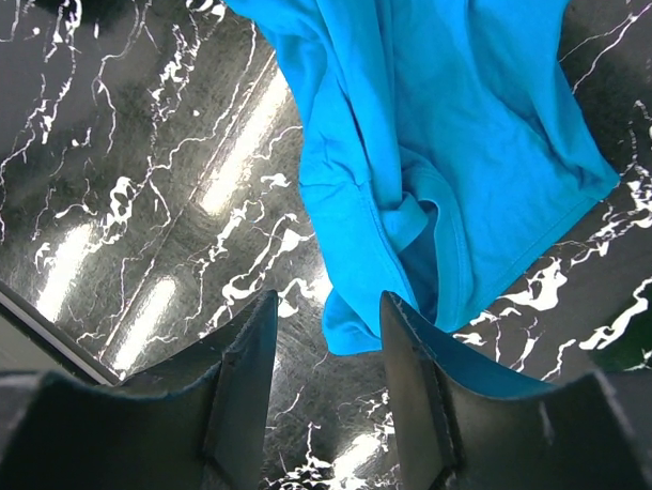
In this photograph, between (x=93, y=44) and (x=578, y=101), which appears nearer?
(x=578, y=101)

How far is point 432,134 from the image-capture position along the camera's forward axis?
0.902 ft

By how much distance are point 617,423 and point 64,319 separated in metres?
0.507

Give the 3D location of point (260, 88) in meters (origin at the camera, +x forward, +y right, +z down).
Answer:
(0.303, -0.048, -0.113)

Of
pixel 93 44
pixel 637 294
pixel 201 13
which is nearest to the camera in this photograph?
pixel 637 294

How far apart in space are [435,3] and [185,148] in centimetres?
21.0

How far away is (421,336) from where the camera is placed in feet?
0.328

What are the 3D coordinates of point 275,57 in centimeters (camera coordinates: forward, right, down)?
(29.3, -3.6, -13.1)

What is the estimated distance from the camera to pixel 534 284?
0.949 feet

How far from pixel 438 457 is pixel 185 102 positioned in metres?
0.319

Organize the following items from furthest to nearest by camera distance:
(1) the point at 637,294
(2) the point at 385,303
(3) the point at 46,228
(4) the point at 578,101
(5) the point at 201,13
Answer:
1. (3) the point at 46,228
2. (5) the point at 201,13
3. (1) the point at 637,294
4. (4) the point at 578,101
5. (2) the point at 385,303

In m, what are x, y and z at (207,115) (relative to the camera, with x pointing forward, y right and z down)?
(0.321, -0.090, -0.099)

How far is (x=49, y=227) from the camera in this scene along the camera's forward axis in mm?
404

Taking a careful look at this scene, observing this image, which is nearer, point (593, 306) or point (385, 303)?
point (385, 303)

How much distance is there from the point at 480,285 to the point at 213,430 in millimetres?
260

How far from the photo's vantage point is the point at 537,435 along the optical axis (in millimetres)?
43

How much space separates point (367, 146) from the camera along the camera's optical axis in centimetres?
23.8

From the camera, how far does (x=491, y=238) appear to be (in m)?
0.286

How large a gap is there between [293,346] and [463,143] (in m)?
0.215

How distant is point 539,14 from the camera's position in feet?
0.708

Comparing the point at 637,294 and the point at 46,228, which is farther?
the point at 46,228

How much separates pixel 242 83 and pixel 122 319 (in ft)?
0.854

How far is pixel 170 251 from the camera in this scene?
37.1 cm
